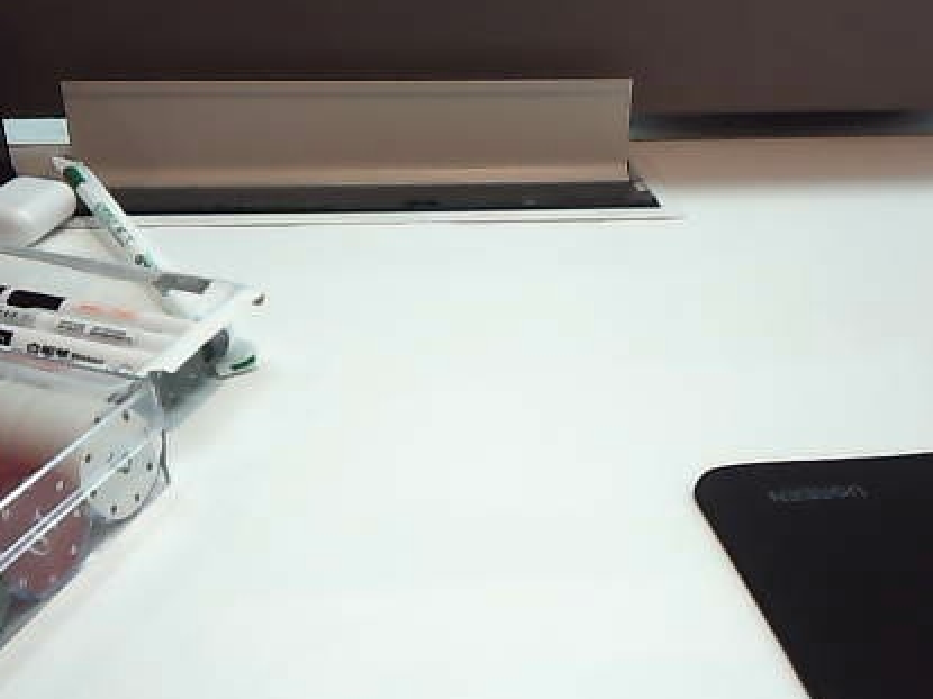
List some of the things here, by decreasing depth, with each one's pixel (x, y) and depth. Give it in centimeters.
green white pen: [127, 237], 53.9 cm
round poker chip: [120, 464], 34.6 cm

